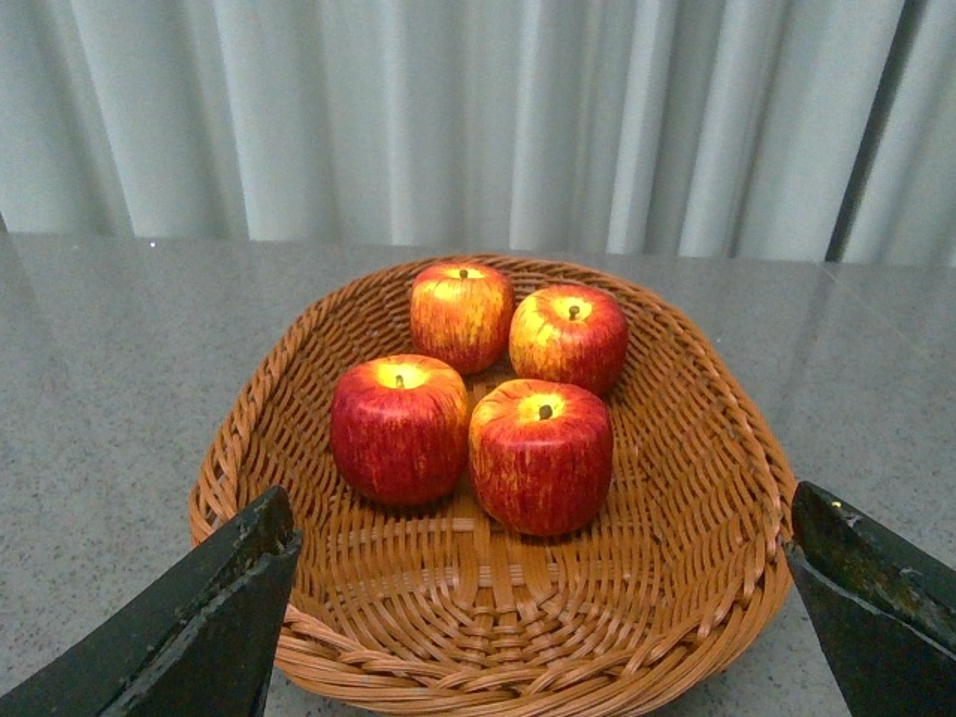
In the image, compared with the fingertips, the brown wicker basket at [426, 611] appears lower.
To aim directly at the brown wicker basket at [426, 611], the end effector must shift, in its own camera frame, down.
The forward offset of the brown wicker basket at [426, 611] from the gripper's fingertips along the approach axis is 0.083 m.
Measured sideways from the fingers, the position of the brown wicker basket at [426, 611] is 0.030 m left.
